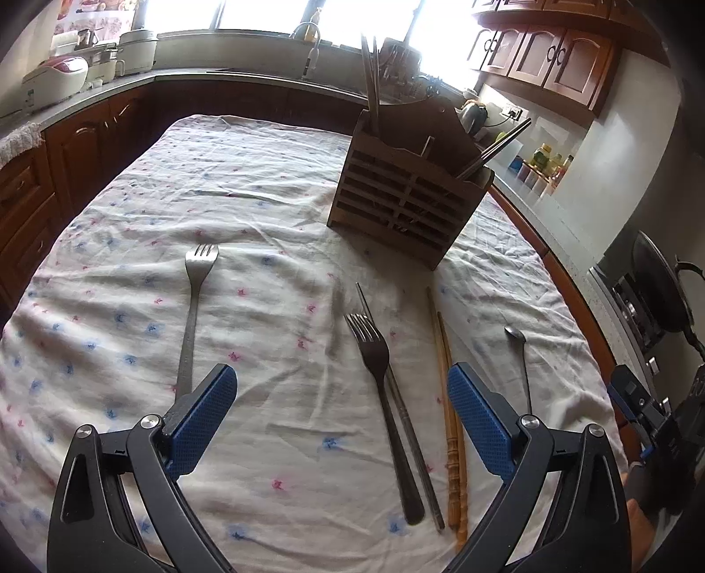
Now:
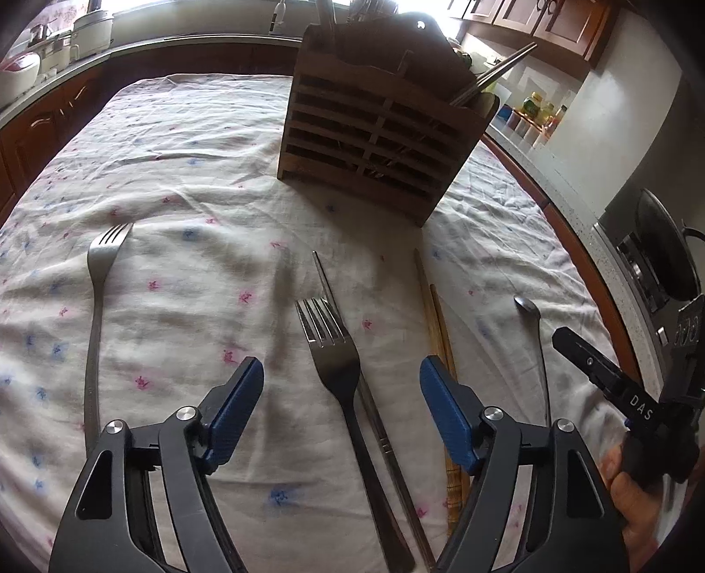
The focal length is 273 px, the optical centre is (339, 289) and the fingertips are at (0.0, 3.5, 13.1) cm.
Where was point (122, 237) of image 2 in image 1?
[214, 254]
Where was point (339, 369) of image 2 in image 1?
[377, 359]
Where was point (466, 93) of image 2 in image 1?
[471, 168]
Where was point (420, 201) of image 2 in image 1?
[433, 250]
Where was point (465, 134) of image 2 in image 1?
[468, 201]
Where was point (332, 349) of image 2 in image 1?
[373, 346]
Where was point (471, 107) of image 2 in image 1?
[473, 181]
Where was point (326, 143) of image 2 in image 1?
[366, 203]
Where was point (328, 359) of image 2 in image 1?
[370, 352]
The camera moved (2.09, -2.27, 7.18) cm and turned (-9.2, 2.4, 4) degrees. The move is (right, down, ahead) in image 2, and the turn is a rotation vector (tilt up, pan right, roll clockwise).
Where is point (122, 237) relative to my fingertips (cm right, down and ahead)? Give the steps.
Match in image 1: (214, 254)
Lens distortion: too large to triangulate
Depth by eye ~ 13.5 cm
Right of the camera ~ -14.3 cm
Down from the camera ~ -3.4 cm
From the fingertips = (right, down, depth) - fingertips = (-14.3, -3.4, 13.5) - (0.0, 3.5, 13.1) = (-14.3, -6.9, 0.4) cm
Between the fingers? no
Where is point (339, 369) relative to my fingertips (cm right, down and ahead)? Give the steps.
Match in image 1: (377, 359)
Lens distortion: small
With the camera's turn undone = (377, 359) rotated by (9.2, -2.4, -4) degrees = (368, 311)
Shift in y = 311 - 369 = -58 px
Pixels from centre = 311 - 289 = 22 px
Depth = (focal length * move down - pixels from centre * move ahead) / shift = (273 * (-2.27) - 22 * 7.18) / (-58) = (-619.71 - 157.96) / (-58) = -777.67 / (-58) = 13.4 cm
Right of the camera ~ 0.0 cm
Down from the camera ~ 4.1 cm
From the fingertips = (right, down, depth) - fingertips = (0.0, 4.1, 13.4) - (0.0, 3.5, 13.1) = (0.0, 0.6, 0.3) cm
Between the fingers? yes
